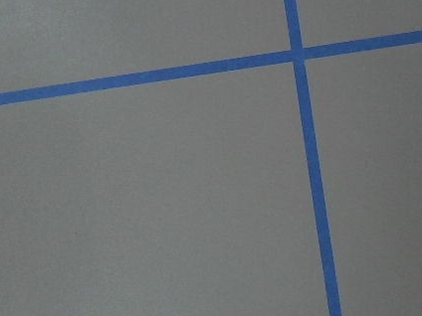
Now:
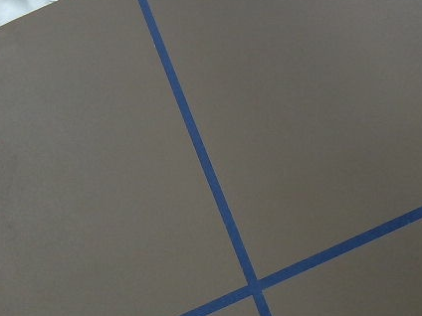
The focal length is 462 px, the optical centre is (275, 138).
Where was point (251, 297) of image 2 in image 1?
[291, 63]
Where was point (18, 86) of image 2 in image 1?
out of view
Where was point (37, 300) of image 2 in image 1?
[49, 5]
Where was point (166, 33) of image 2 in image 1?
out of view
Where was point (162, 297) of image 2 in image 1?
[192, 38]
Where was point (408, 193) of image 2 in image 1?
out of view
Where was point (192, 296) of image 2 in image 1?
[226, 46]
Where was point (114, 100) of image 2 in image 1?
out of view
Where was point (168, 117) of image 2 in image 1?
out of view
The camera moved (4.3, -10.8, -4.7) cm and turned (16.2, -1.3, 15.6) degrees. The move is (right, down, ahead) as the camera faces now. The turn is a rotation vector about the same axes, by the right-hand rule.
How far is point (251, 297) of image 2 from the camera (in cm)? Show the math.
In image 1: (291, 63)
Lens distortion: small
Corrected for the turn = (291, 63) rotated by (-16.2, 1.3, -15.6) degrees = (298, 190)
Disparity in y = 190 - 297 = -107 px
Pixels from centre = 190 - 138 = 52 px
Depth = (focal length * move down - pixels from centre * move ahead) / disparity = (462 * (-10.8) - 52 * (-4.7)) / (-107) = (-4989.6 - (-244.4)) / (-107) = -4745.2 / (-107) = 44.3 cm
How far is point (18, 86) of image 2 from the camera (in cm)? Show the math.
In image 1: out of view, so can't triangulate
Depth ~ 53.7 cm
